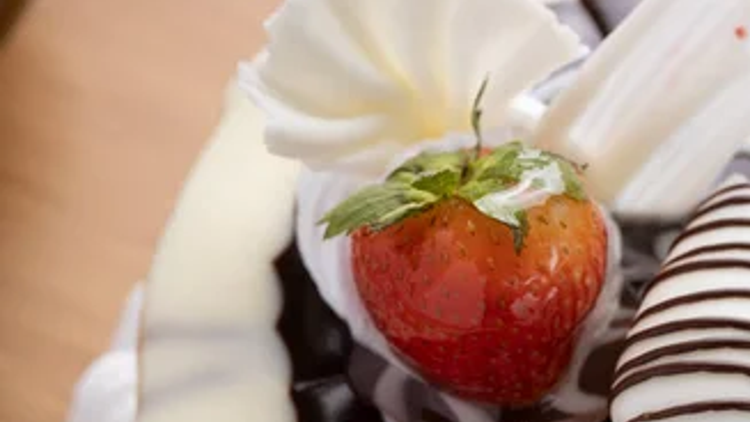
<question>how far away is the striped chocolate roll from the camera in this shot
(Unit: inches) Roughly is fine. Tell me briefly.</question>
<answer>Approximately 15 inches.</answer>
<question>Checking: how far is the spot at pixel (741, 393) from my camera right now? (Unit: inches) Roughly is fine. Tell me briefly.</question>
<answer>That's 15 inches.</answer>
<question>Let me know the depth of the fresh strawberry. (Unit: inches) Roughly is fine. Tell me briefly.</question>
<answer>I'd say 15 inches.</answer>
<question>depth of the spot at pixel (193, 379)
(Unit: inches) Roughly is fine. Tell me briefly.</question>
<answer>I'd say 17 inches.</answer>
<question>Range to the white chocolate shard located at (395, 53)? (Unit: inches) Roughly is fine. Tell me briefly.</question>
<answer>Approximately 16 inches.</answer>
